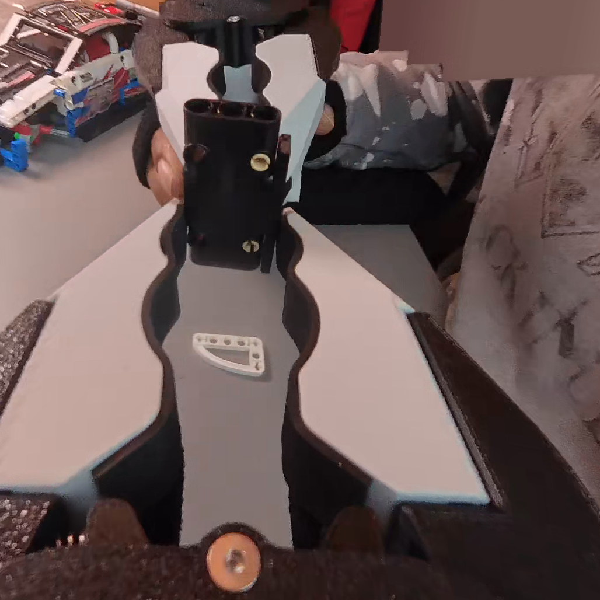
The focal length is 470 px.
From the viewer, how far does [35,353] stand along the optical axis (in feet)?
0.26

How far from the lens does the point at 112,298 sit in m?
0.09

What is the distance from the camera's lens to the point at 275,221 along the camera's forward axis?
12.7 cm

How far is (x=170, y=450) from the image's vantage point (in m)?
0.08

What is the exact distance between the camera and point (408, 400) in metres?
0.08

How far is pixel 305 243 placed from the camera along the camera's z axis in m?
0.12

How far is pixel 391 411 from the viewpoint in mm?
79

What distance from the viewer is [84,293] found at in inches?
3.63

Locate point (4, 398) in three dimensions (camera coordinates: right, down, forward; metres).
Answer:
(-0.047, 0.016, 0.070)

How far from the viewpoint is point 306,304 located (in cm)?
9.9
